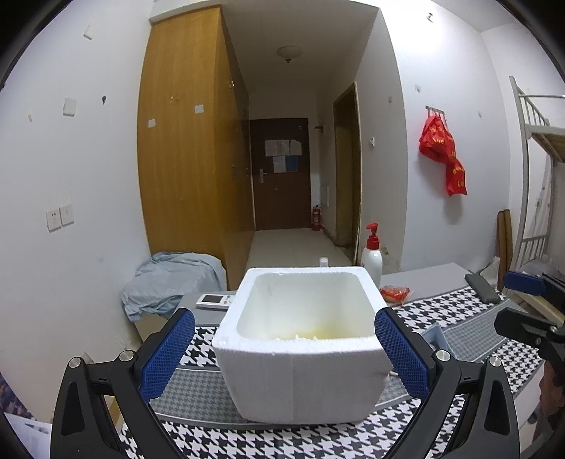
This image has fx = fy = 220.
Depth reading at the white foam box at column 299, row 353? That's 17 cm.
Report the point-to-point distance between the white foam box at column 299, row 353 and the grey-blue cloth at column 170, row 279. About 119 cm apart.
Estimate, in the real 3D scene, the distance from the spot at column 191, row 215 to the white remote at column 215, row 299. Looks like 101 cm.
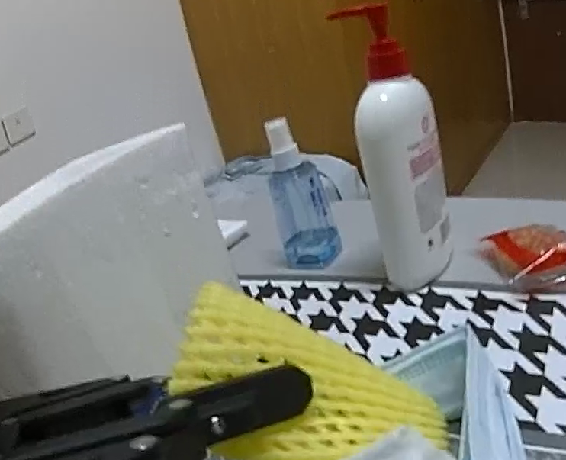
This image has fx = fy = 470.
Depth reading at the blue face masks at column 487, row 443? That's 14 cm.
Report the point-to-point distance between the blue face masks at column 487, row 443 and the spot at column 451, row 22. About 245 cm apart.
Estimate, in the real 3D scene, the distance from the spot at column 121, row 341 to the spot at column 389, row 372. Looks like 14 cm.
